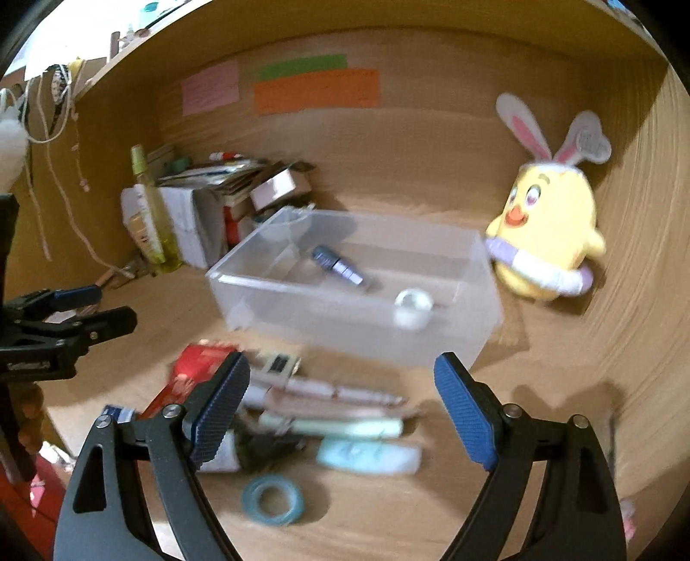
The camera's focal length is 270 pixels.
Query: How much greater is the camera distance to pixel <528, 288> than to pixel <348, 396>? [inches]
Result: 2.3 inches.
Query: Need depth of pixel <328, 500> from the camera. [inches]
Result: 5.6 inches.
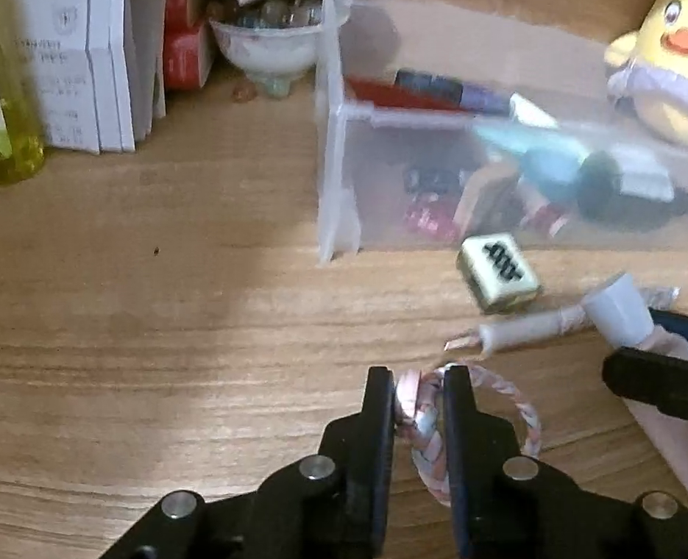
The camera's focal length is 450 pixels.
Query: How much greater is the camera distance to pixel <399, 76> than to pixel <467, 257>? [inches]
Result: 3.2 inches.
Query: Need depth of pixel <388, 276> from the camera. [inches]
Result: 8.1 inches.
